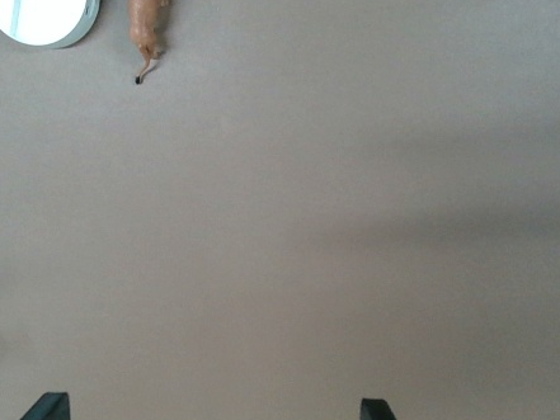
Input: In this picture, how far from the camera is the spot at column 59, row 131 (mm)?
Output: 569 mm
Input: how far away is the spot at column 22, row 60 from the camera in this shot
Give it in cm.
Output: 55.3 cm
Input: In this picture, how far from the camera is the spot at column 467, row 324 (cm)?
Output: 61.3 cm
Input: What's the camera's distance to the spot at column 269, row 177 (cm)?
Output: 57.7 cm
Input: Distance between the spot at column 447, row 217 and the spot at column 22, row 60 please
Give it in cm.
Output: 52.2 cm
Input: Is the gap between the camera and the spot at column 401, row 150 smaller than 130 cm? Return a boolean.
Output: true
